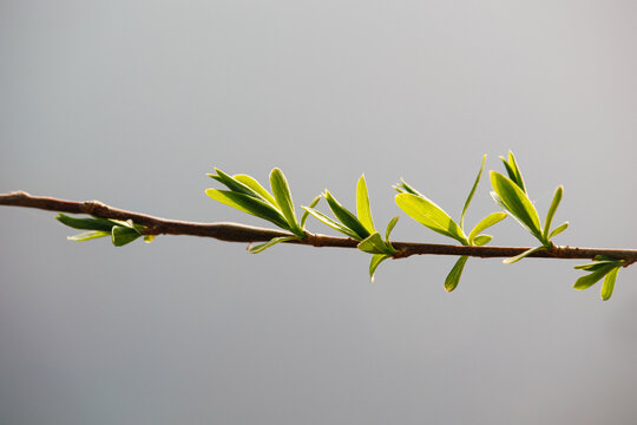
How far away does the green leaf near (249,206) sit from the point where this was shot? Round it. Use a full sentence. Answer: From the viewpoint of this photo, the green leaf near (249,206) is 19 cm away.
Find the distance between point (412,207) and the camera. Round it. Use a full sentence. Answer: The estimated depth of point (412,207) from the camera is 19 cm.
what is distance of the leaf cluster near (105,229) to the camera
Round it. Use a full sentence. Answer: From the look of it, the leaf cluster near (105,229) is 18 cm from the camera.
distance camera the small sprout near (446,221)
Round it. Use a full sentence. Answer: From the look of it, the small sprout near (446,221) is 19 cm from the camera.
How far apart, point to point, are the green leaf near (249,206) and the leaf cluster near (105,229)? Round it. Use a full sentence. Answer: distance from the green leaf near (249,206) to the leaf cluster near (105,229) is roughly 3 cm
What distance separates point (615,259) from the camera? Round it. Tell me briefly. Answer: Point (615,259) lies at roughly 18 cm from the camera.
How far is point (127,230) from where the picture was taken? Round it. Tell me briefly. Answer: Point (127,230) sits 18 cm from the camera.
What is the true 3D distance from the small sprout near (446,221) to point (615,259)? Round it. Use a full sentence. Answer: Measured in 3D, the distance from the small sprout near (446,221) to point (615,259) is 4 cm.
